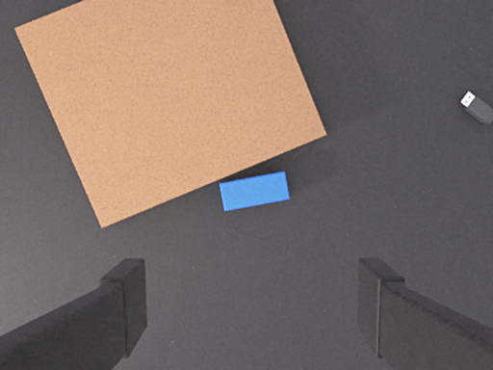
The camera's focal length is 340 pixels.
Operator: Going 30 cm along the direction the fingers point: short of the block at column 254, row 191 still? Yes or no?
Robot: No.
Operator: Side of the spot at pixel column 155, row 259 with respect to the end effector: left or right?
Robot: Left.
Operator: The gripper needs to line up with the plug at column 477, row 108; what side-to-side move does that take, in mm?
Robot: 247 mm right.
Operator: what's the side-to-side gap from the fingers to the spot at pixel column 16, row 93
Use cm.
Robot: 25.0 cm left.
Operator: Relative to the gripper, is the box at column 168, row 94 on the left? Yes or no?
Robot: Yes.
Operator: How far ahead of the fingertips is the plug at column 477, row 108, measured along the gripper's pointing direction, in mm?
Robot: Approx. 269 mm.
